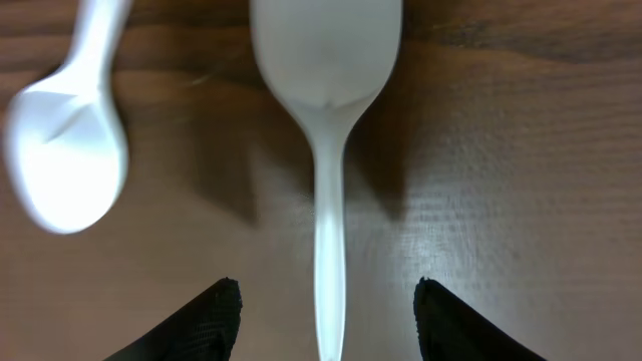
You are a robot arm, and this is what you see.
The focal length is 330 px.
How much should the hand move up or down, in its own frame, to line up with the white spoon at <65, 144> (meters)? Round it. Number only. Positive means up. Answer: 0.04
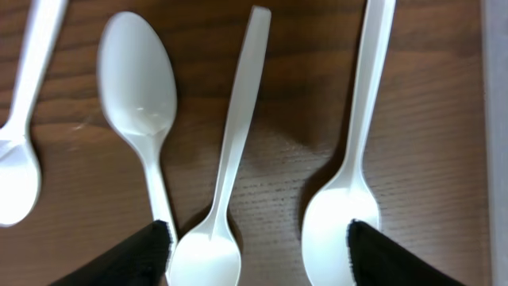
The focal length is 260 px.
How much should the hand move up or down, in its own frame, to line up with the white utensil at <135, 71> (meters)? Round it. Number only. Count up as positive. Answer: 0.05
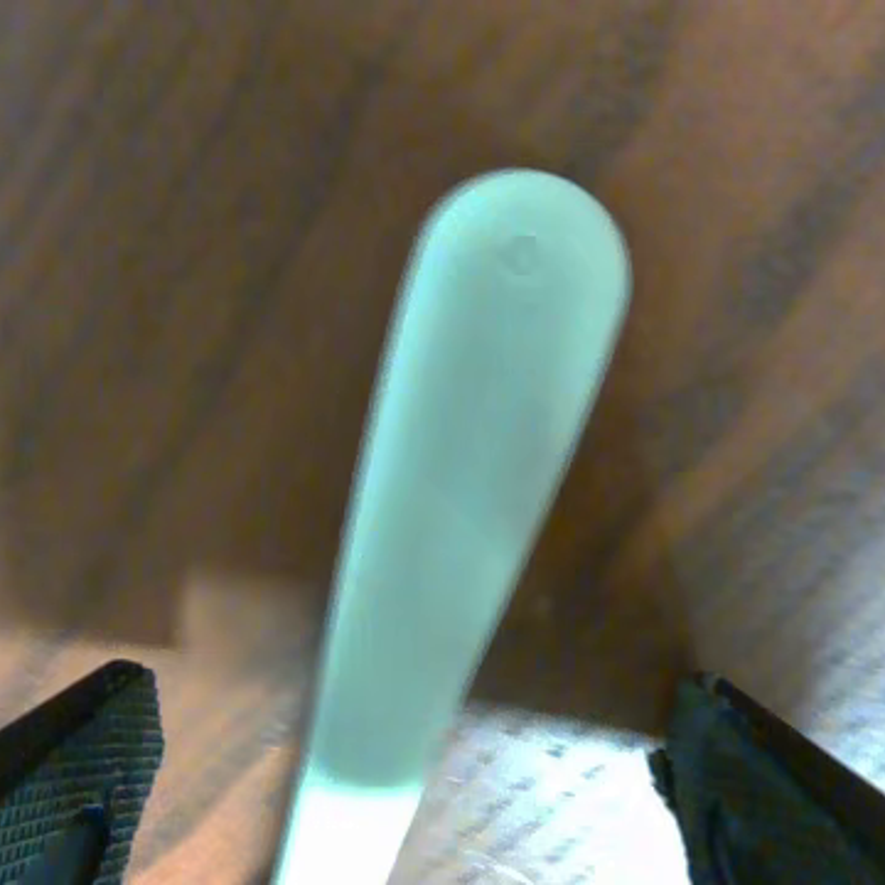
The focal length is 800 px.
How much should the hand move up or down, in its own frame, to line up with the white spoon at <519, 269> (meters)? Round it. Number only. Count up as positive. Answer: 0.05
